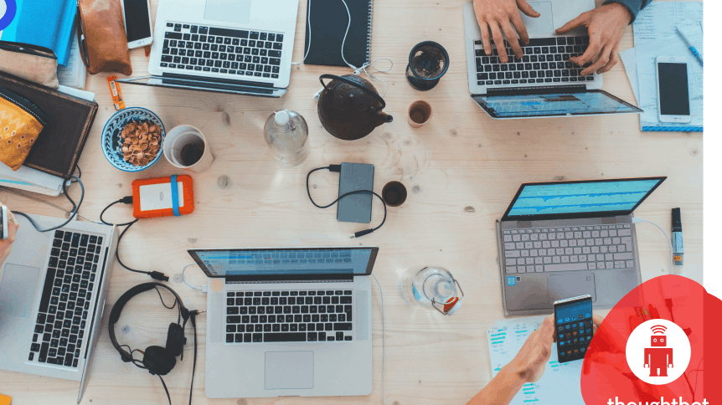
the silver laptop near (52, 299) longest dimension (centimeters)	33
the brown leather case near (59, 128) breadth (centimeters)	25
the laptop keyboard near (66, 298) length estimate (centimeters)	27
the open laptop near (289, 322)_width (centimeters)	35
